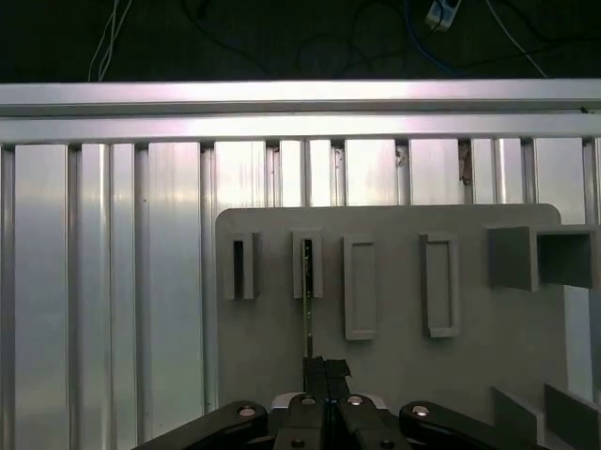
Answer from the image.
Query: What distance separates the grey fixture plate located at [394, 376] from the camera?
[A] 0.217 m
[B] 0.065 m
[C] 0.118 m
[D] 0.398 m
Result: [A] 0.217 m
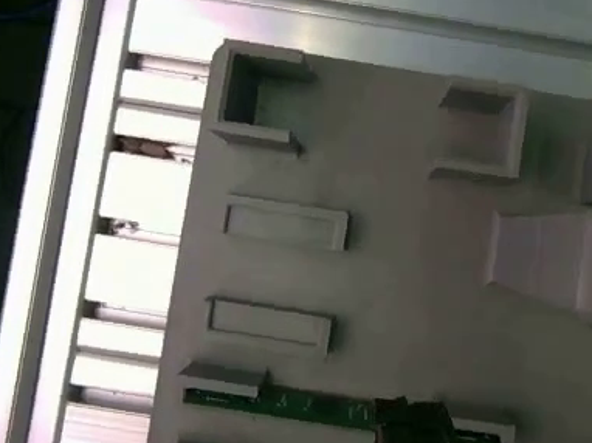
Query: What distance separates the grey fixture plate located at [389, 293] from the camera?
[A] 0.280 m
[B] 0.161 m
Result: [A] 0.280 m
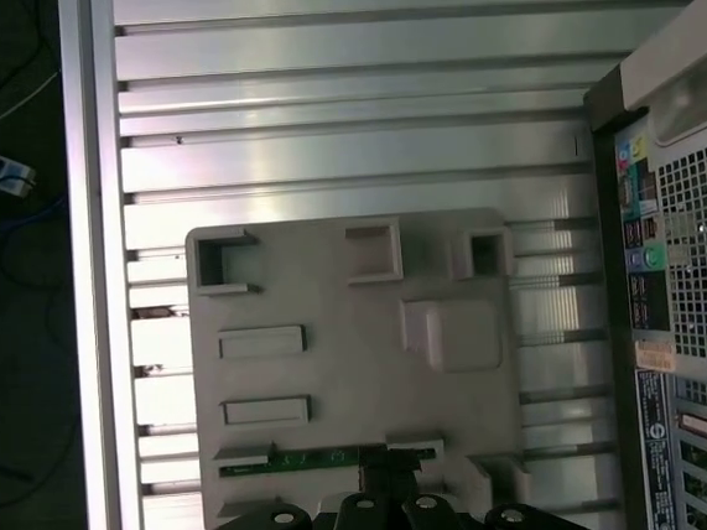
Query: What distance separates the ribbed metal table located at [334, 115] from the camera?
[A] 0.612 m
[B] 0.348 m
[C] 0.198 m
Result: [B] 0.348 m
